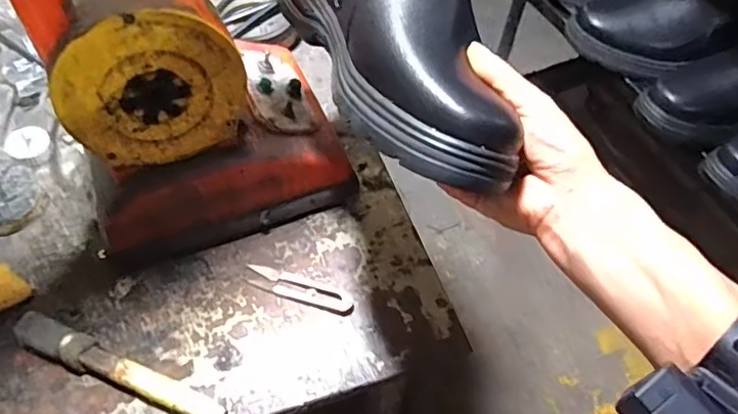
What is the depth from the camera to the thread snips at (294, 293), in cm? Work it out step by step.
Edges: (249, 272), (355, 306)
Actual size parallel to the image plane ≈ 10.0 cm
Size in the image = √((355 − 249)² + (306 − 272)²) = 111 px
Focal length ≈ 580 px
Depth = focal length × actual size / size in the image = 580 × 10.0 / 111 = 52.3 cm
